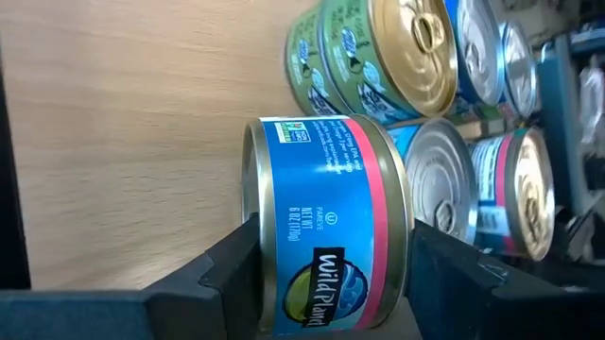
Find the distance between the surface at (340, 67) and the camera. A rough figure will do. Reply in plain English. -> The surface at (340, 67) has a depth from the camera of 146 mm.
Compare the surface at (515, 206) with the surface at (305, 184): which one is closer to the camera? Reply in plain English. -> In the depth comparison of the surface at (515, 206) and the surface at (305, 184), the closer one is the surface at (305, 184).
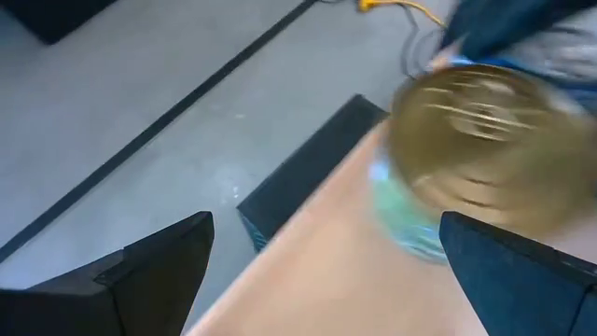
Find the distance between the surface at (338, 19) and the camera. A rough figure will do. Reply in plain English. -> The surface at (338, 19) has a depth from the camera of 1555 mm.
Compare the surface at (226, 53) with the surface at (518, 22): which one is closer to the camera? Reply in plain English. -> In the depth comparison of the surface at (226, 53) and the surface at (518, 22), the closer one is the surface at (518, 22).
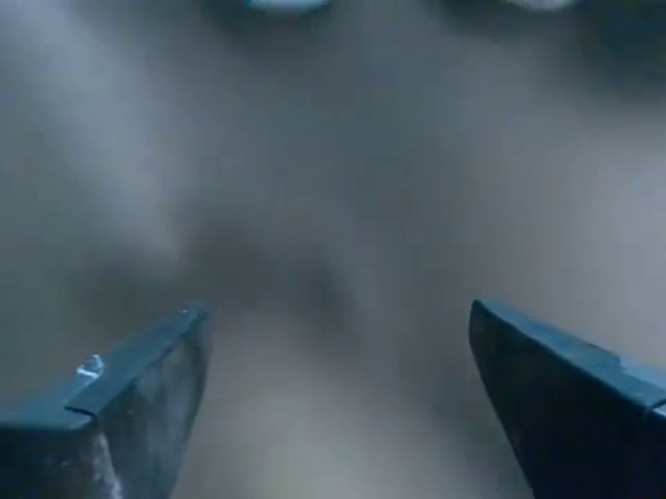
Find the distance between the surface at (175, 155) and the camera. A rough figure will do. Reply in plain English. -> The surface at (175, 155) has a depth from the camera of 174 mm.
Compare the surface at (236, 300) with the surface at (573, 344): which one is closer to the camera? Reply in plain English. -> In the depth comparison of the surface at (236, 300) and the surface at (573, 344), the closer one is the surface at (573, 344).
